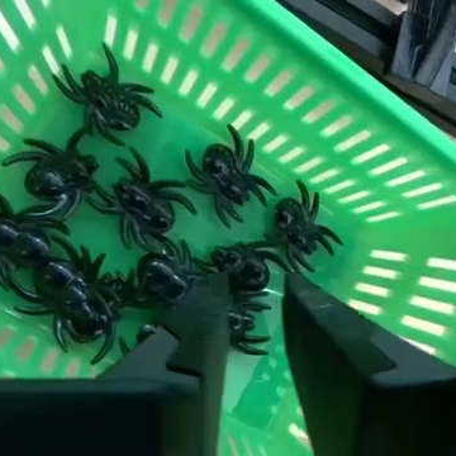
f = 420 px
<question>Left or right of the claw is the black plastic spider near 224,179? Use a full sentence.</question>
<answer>The lateral correction needed for the black plastic spider near 224,179 is to the left.</answer>
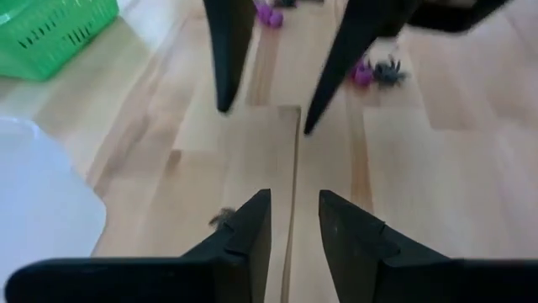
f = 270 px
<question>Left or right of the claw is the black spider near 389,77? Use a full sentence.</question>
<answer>The lateral correction needed for the black spider near 389,77 is to the right.</answer>
